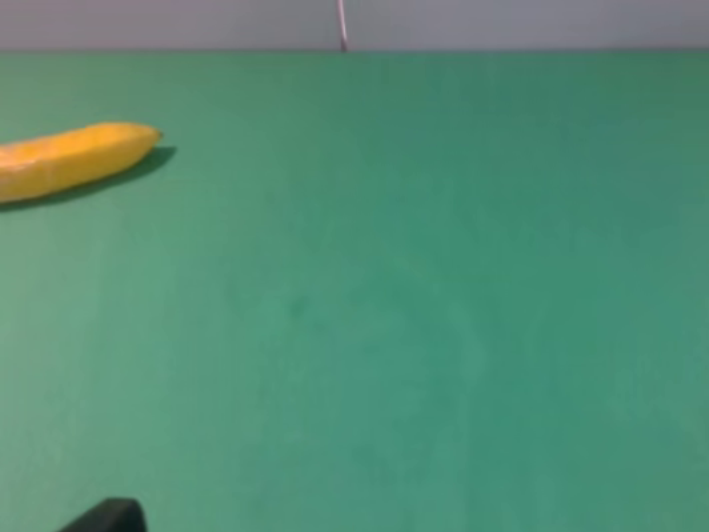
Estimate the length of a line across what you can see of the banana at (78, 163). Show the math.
Actual size ≈ 3.4 cm
Endpoints: (72, 131), (83, 183)
Size in the image = √((83 - 72)² + (183 - 131)²) = 53 px
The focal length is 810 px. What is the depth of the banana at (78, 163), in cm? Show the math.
Depth = focal length × actual size / size in the image = 810 × 3.4 / 53 = 52.0 cm
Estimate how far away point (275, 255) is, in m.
0.51
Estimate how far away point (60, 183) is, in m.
0.54
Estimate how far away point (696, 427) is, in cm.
43.3
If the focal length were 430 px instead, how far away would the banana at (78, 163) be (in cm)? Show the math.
Depth = focal length × actual size / size in the image = 430 × 3.4 / 53 = 27.6 cm
